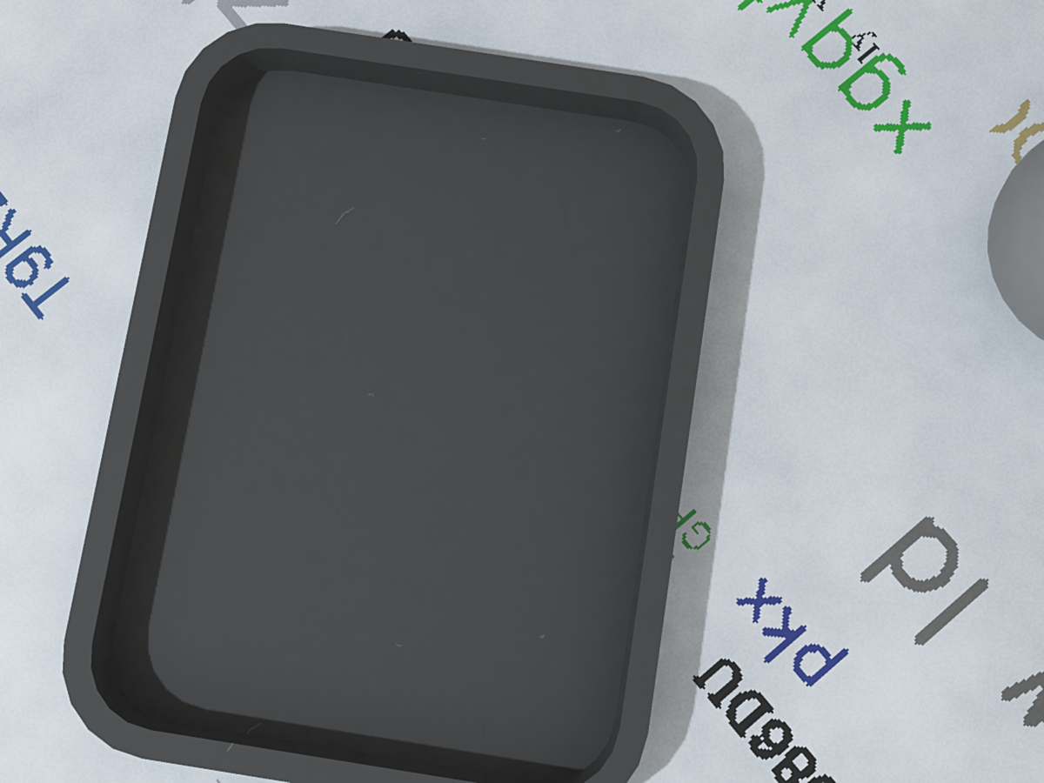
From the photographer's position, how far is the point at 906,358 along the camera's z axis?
13.29 inches

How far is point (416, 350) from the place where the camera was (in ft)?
1.10

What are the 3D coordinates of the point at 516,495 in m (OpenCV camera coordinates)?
(-0.002, 0.030, 0.329)

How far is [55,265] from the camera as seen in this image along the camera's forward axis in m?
0.34

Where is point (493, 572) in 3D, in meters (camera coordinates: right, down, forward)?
(-0.008, 0.051, 0.326)

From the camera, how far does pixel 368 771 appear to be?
304 millimetres

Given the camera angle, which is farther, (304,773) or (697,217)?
(697,217)

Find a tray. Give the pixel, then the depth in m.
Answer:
[399,418], 0.332 m

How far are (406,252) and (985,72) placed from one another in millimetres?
183

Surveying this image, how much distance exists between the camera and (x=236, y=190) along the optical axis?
341 mm

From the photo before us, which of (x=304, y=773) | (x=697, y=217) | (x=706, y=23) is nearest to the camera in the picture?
(x=304, y=773)

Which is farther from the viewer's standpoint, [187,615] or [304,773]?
[187,615]

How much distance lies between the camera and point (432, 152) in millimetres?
343

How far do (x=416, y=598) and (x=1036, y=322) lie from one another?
18.4 centimetres

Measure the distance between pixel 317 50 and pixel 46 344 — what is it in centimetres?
11.7

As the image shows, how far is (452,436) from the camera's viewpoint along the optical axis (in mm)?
331

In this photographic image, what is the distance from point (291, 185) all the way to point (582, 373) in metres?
0.10

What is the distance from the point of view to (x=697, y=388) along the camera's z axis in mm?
336
